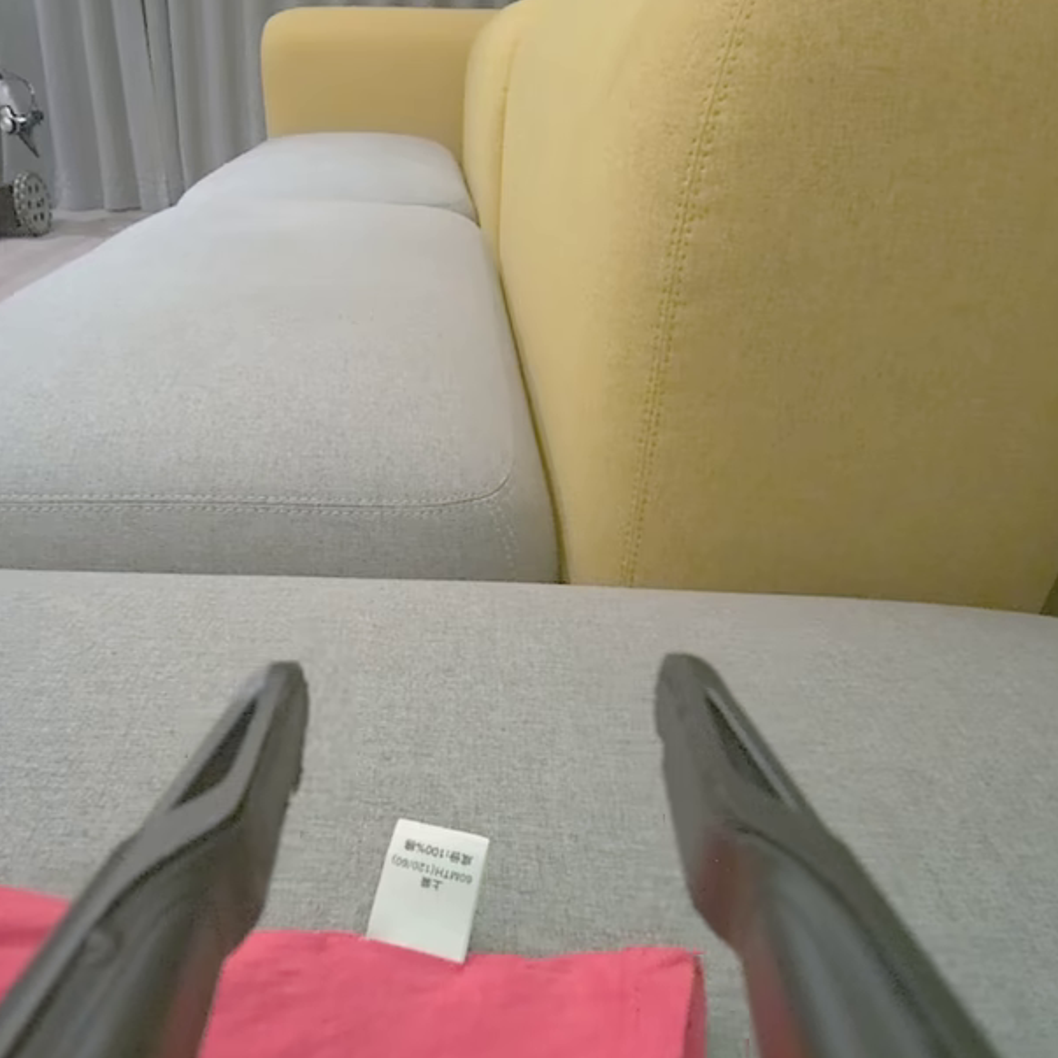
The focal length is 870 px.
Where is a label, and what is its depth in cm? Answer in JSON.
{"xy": [428, 886], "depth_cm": 23.2}
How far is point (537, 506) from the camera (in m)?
0.621
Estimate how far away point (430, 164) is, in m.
1.971
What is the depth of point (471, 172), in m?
1.848
